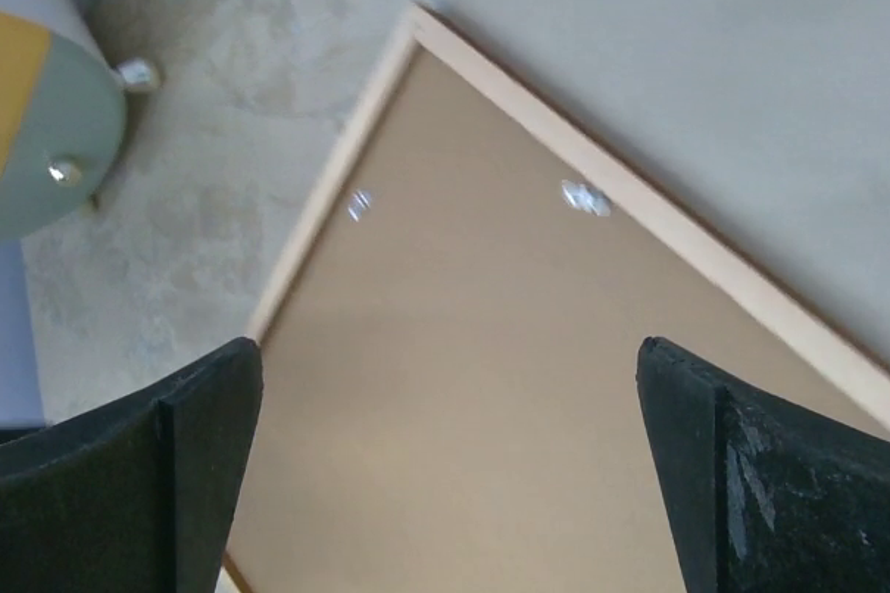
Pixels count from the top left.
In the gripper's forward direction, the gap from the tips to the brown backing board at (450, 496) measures 58 mm.
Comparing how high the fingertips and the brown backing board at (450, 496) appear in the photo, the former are higher.
